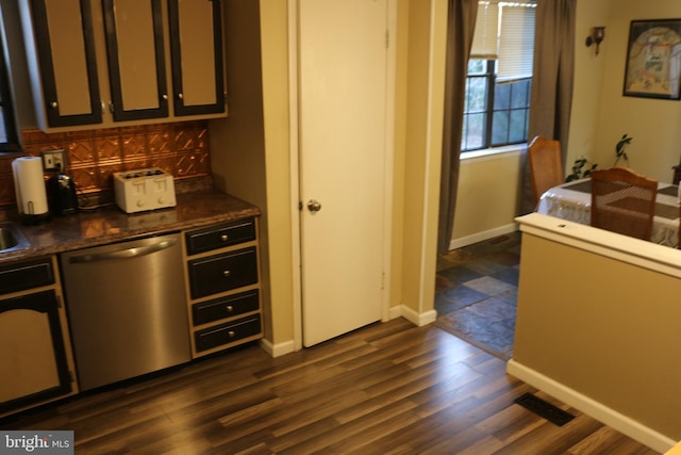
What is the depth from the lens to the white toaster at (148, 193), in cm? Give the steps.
Edge pixels: (114, 194), (174, 186)
Actual span parallel to the image plane ~ 33.7 cm
Span in the image = sqrt((174 - 114)**2 + (194 - 186)**2) = 61 px
Focal length ~ 600 px
Distance from the camera = focal length * actual span / span in the image = 600 * 33.7 / 61 = 331.5 cm
